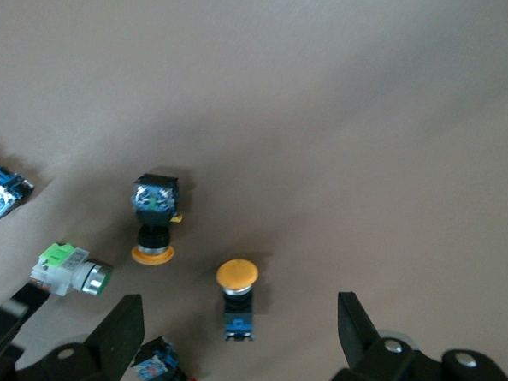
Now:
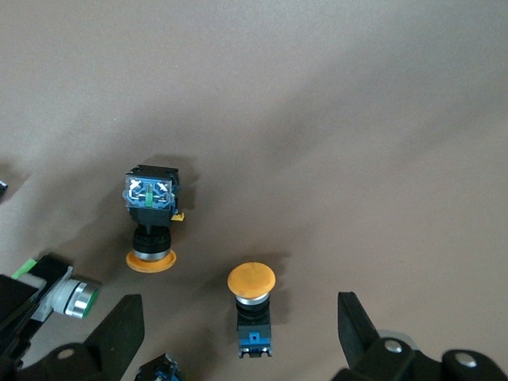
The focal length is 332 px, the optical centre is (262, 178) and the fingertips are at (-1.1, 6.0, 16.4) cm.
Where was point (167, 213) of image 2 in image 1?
[167, 215]
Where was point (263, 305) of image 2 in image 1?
[247, 295]
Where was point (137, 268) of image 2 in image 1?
[140, 260]
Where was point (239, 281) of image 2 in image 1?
[225, 274]
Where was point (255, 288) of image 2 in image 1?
[239, 281]
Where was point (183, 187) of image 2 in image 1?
[181, 193]
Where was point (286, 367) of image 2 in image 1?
[265, 351]
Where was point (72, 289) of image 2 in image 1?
[88, 270]
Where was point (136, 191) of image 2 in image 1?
[142, 196]
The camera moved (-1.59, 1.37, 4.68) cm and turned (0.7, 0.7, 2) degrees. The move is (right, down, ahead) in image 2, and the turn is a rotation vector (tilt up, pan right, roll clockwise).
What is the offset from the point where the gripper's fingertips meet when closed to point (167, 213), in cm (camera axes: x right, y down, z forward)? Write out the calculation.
Match in image 1: (167, 215)
Lens distortion: small
Without the rotation = (167, 215) rotated by (-0.7, -0.7, -2) degrees = (164, 223)
Parallax in y = 223 - 213 = 10 px
Pixels from centre = 223 - 178 = 45 px
Depth = (focal length * move down - pixels from centre * move ahead) / parallax = (332 * 1.37 - 45 * 4.68) / 10 = (454.84 - 210.6) / 10 = 244.24 / 10 = 24.4 cm
Right of the camera = (x - centre x) * depth / focal length = (167 - 262) * 24.4 / 332 = -7.0 cm
Down from the camera = (y - centre y) * depth / focal length = (213 - 178) * 24.4 / 332 = 2.6 cm
From the fingertips = (right, down, depth) - fingertips = (-7.0, 2.6, 24.4) - (-1.1, 6.0, 16.4) = (-5.9, -3.4, 8.0) cm
Is that point where the fingertips would close? no
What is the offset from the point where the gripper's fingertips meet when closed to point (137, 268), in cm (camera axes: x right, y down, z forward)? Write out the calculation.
Match in image 1: (140, 260)
Lens distortion: small
Without the rotation = (140, 260) rotated by (-0.7, -0.7, -2) degrees = (138, 269)
Parallax in x = 138 - 137 = 1 px, too small to triangulate
Depth ≈ 25.2 cm
Right of the camera = (x - centre x) * depth / focal length = (137 - 262) * 25.2 / 332 = -9.5 cm
Down from the camera = (y - centre y) * depth / focal length = (268 - 178) * 25.2 / 332 = 6.8 cm
From the fingertips = (right, down, depth) - fingertips = (-9.5, 6.8, 25.2) - (-1.1, 6.0, 16.4) = (-8.4, 0.8, 8.8) cm
Is that point where the fingertips would close? no
